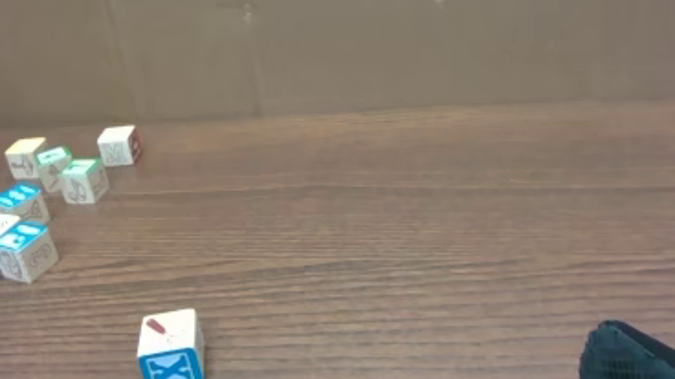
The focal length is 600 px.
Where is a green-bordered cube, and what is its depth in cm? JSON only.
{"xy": [81, 178], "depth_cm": 51.6}
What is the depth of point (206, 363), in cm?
34.0
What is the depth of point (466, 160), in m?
0.51
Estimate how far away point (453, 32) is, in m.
0.59
